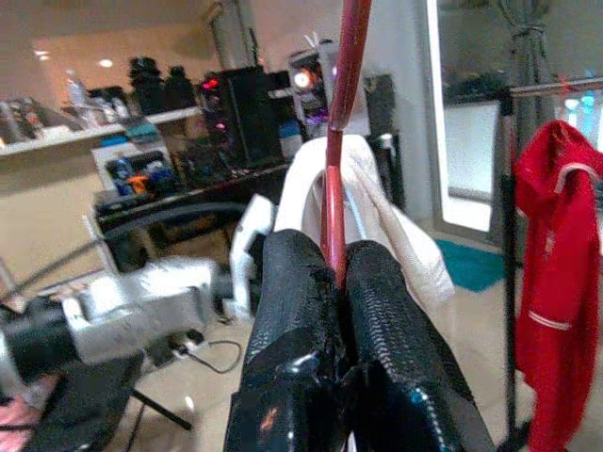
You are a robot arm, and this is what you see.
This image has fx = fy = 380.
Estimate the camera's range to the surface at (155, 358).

~12.8 inches

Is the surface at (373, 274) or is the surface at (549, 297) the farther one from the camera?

The surface at (549, 297)

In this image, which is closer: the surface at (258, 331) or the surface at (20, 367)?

The surface at (258, 331)

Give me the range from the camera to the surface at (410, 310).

~2.6 inches

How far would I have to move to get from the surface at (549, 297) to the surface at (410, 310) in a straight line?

~24.3 inches

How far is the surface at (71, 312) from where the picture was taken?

~11.5 inches

